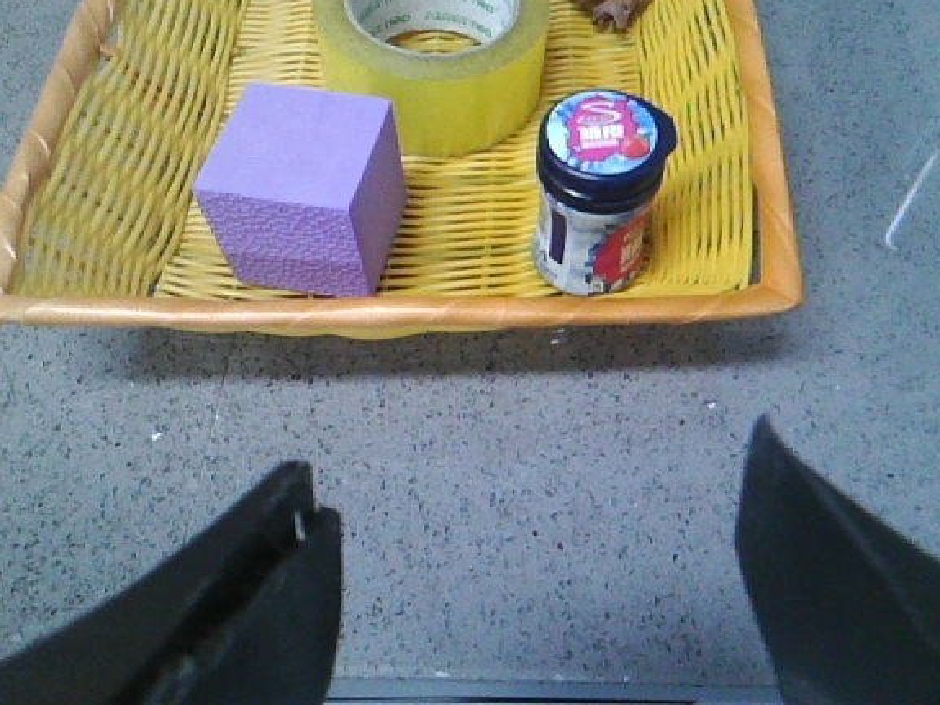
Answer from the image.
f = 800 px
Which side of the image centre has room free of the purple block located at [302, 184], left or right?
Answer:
right
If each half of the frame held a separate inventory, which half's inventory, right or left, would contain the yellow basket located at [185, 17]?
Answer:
left
